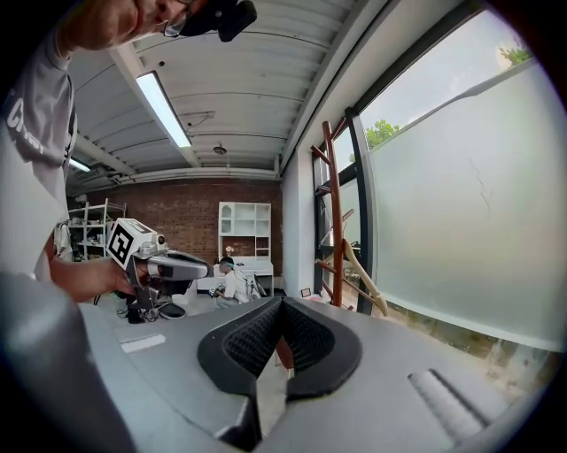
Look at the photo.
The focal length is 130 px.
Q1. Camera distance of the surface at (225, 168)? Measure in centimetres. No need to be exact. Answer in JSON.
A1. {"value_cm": 246}

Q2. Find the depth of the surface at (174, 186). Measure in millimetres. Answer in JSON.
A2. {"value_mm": 2554}

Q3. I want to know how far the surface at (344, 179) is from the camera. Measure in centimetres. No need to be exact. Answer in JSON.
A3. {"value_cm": 135}

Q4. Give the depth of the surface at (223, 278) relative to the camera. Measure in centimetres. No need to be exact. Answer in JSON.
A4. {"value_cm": 199}

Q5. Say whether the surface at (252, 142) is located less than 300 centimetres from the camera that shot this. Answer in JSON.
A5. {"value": true}

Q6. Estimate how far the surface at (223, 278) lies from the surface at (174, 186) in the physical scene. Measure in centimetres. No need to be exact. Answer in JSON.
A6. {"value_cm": 248}

